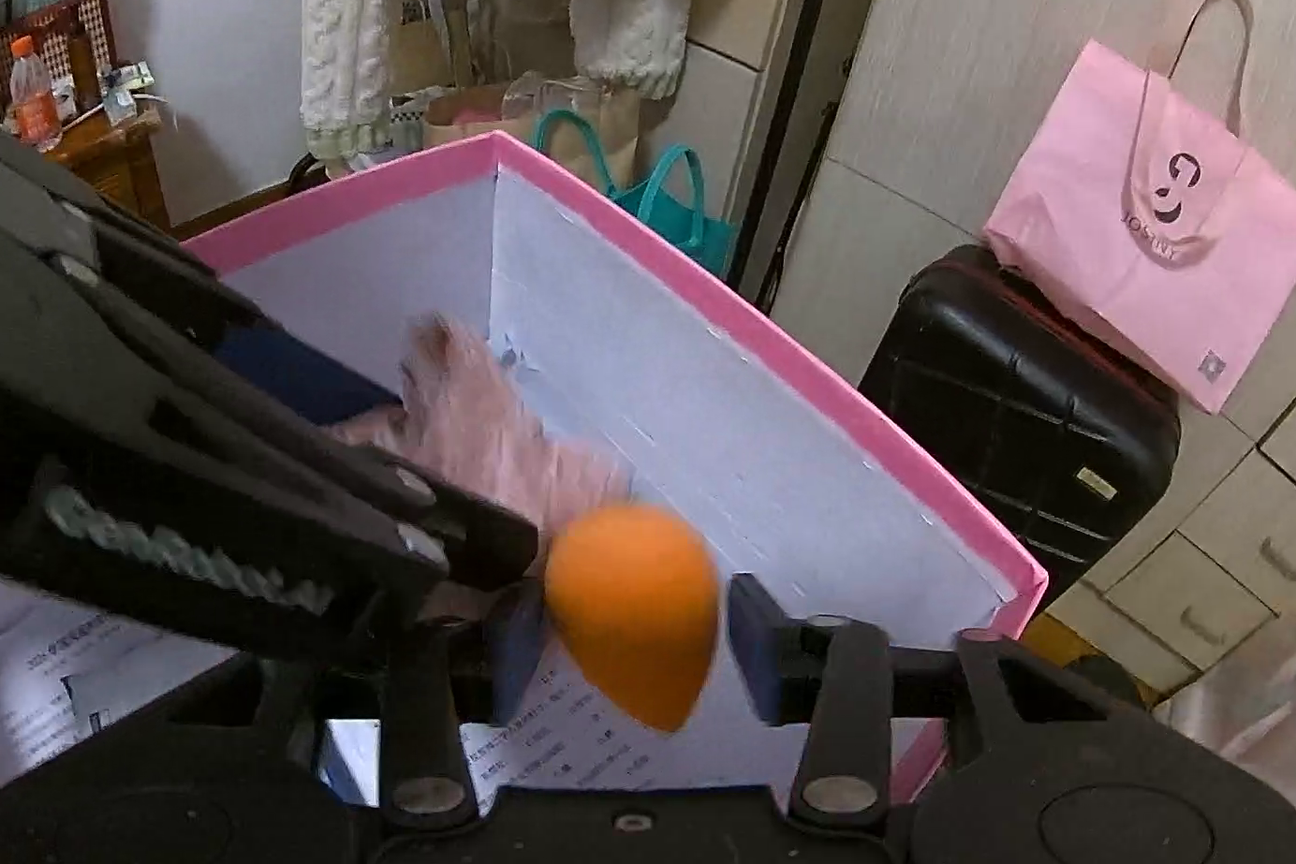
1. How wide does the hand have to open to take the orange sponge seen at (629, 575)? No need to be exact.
3 centimetres
